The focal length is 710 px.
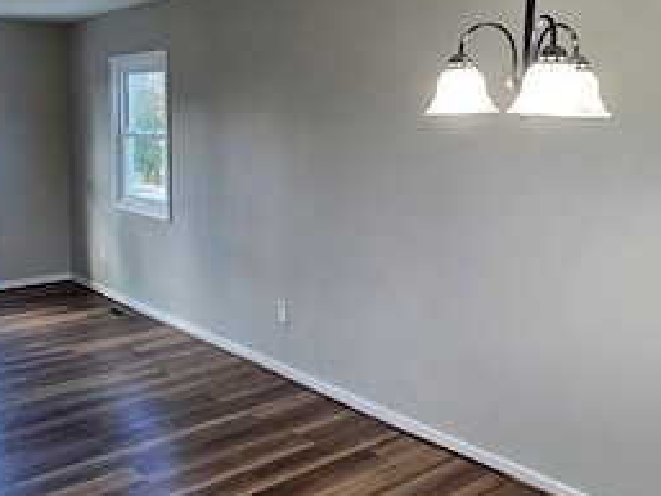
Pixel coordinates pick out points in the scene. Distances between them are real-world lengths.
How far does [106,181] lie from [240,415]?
9.51 ft

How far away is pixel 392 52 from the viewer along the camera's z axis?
330 cm

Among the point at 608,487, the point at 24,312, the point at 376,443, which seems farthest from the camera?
the point at 24,312

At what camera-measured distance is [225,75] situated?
14.1 feet

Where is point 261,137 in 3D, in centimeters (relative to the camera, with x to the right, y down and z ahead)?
(-42, -67, 411)

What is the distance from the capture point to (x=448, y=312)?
3.28 metres

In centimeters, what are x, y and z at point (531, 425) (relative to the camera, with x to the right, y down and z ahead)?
(82, 72, 305)

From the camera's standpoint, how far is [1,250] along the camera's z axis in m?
6.03

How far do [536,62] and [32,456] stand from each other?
8.93 ft

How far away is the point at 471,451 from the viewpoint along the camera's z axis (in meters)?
3.29

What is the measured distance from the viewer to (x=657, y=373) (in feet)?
8.65

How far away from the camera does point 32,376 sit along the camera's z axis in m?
4.08

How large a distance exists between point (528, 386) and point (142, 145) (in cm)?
361

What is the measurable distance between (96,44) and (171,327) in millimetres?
2440

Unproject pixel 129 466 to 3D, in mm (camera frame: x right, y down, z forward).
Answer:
(-883, 935, 3101)

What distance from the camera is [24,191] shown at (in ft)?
19.9

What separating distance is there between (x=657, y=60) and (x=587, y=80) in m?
1.02

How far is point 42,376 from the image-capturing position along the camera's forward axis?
4091 millimetres

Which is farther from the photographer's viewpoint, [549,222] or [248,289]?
[248,289]

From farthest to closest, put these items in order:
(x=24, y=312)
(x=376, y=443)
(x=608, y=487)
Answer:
(x=24, y=312) → (x=376, y=443) → (x=608, y=487)

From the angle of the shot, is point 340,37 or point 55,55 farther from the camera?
point 55,55

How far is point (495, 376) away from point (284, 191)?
5.18ft

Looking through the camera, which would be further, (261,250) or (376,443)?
(261,250)
